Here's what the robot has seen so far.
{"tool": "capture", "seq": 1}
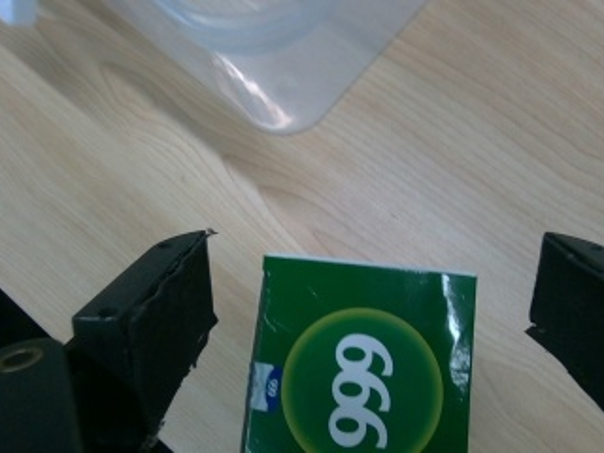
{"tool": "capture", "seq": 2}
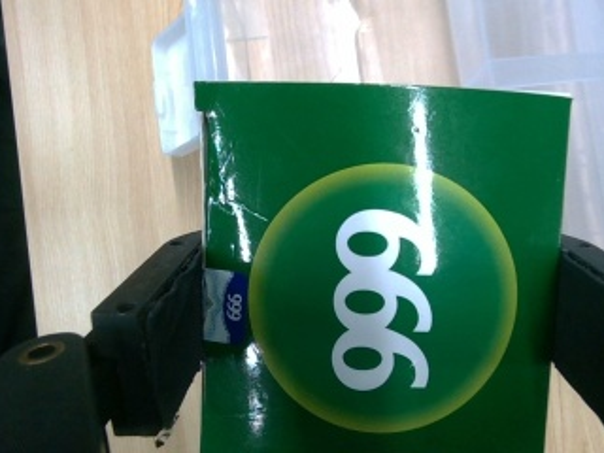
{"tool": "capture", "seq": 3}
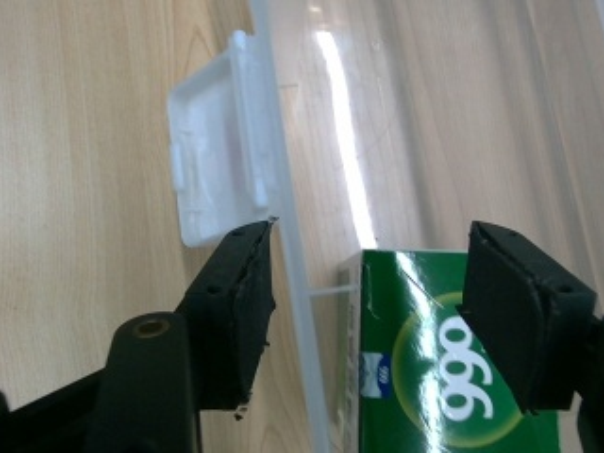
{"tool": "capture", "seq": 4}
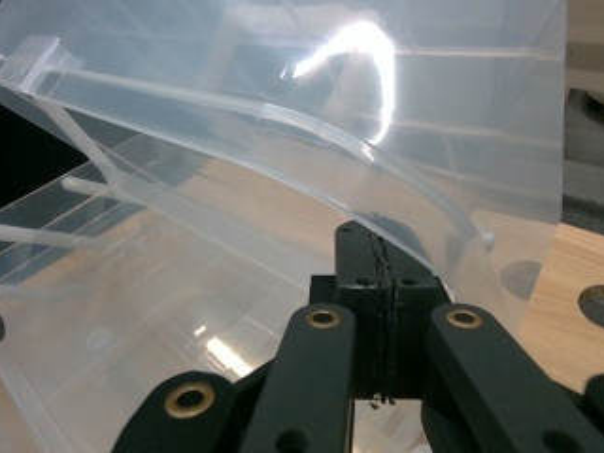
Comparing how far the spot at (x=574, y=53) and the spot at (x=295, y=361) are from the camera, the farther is the spot at (x=574, y=53).
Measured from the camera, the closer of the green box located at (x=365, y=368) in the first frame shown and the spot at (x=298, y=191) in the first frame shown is the green box located at (x=365, y=368) in the first frame shown.
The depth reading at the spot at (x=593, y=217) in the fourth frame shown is 118 centimetres.
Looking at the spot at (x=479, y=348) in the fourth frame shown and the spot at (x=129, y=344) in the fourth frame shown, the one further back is the spot at (x=129, y=344) in the fourth frame shown.
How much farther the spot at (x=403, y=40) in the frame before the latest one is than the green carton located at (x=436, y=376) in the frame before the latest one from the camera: 11 centimetres.
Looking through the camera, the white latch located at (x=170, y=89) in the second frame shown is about 23 centimetres away.
